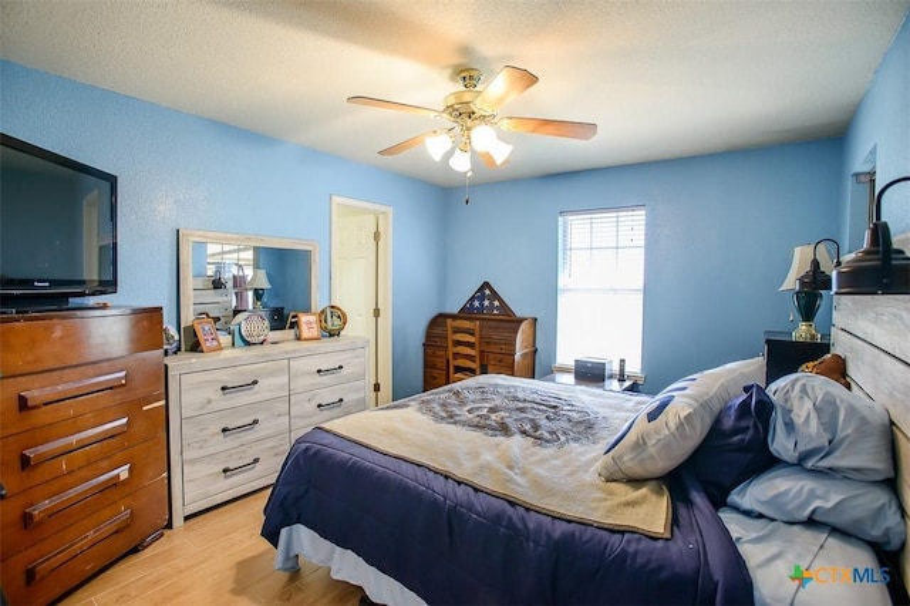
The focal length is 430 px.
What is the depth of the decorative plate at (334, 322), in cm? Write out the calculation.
Endpoints: (332, 304), (332, 337)
True size ≈ 26.8 cm
Size in the image = 337 - 304 = 33 px
Depth = focal length * true size / size in the image = 430 * 26.8 / 33 = 349.2 cm
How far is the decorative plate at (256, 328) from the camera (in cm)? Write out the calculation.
Endpoints: (254, 312), (254, 344)
True size ≈ 22.9 cm
Size in the image = 344 - 312 = 32 px
Depth = focal length * true size / size in the image = 430 * 22.9 / 32 = 307.7 cm
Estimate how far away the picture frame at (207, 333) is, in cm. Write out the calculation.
Endpoints: (201, 317), (212, 352)
True size ≈ 23.4 cm
Size in the image = sqrt((212 - 201)^2 + (352 - 317)^2) = 37 px
Depth = focal length * true size / size in the image = 430 * 23.4 / 37 = 271.9 cm
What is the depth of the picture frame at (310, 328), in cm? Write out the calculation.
Endpoints: (309, 312), (309, 340)
True size ≈ 22.1 cm
Size in the image = 340 - 312 = 28 px
Depth = focal length * true size / size in the image = 430 * 22.1 / 28 = 339.4 cm
